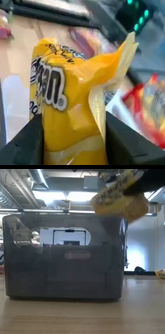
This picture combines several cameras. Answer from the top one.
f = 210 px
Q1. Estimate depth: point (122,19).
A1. 379.7cm or so.

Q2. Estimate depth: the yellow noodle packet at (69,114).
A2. 8.1cm or so.

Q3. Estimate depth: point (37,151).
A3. 6.9cm or so.

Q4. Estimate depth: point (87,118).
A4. 8.1cm or so.

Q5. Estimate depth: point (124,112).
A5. 36.3cm or so.

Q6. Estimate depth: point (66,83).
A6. 8.4cm or so.

